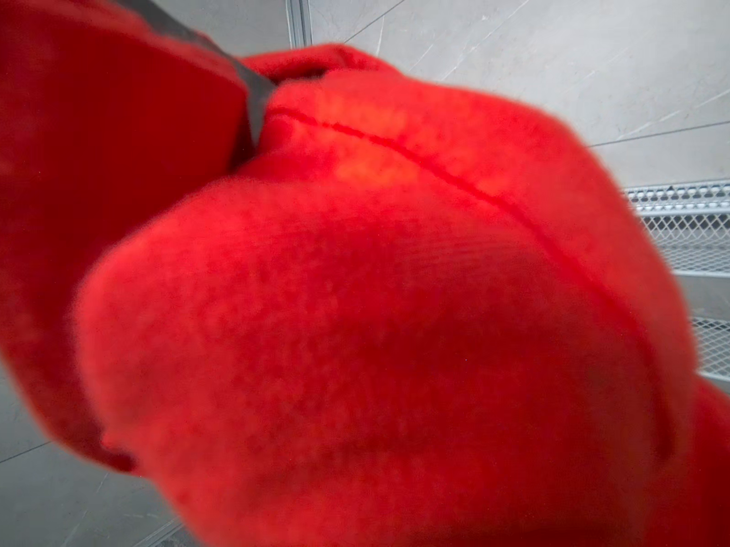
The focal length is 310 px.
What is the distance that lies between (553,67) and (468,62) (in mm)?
114

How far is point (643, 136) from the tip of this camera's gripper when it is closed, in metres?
0.420

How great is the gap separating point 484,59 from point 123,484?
0.824 m

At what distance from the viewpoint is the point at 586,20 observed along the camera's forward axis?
340mm

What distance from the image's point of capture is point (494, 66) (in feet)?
1.351

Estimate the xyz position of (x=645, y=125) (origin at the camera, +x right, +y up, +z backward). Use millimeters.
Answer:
(295, 146, -325)

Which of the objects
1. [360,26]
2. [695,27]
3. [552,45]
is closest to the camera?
[695,27]

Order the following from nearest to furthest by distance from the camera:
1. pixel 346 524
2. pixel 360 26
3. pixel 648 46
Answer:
pixel 346 524, pixel 648 46, pixel 360 26

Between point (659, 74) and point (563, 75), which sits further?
point (563, 75)

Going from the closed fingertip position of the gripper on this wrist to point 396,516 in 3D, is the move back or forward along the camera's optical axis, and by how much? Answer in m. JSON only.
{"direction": "back", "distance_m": 0.041}

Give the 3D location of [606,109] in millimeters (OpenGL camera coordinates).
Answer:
(269, 171, -344)

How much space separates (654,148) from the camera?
1.062 ft

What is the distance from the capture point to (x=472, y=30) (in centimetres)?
42.3

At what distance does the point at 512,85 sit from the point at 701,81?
6.97 inches

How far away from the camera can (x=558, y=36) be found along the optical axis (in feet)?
1.180

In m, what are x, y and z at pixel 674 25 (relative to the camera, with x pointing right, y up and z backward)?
(0.298, 0.223, -0.297)

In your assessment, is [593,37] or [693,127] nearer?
[693,127]

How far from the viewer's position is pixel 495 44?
0.407 metres

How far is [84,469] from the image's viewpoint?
1.521 feet

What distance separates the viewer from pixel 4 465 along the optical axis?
0.406m

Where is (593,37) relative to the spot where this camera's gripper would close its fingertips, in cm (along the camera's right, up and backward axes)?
(25.4, 29.3, -24.4)

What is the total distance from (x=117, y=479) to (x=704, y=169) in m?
0.862

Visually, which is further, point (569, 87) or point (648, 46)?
point (569, 87)

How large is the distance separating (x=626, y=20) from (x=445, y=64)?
0.211m

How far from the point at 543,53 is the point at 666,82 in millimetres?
128

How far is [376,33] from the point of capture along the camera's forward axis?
1.744ft
